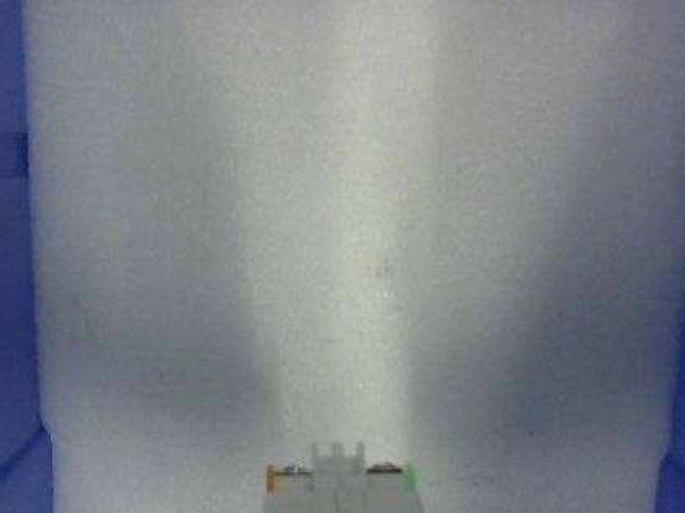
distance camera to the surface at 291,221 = 223 mm
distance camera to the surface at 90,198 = 219 mm
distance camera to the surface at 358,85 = 219 mm
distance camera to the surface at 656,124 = 223 mm
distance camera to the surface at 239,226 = 222 mm
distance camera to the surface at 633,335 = 231 mm
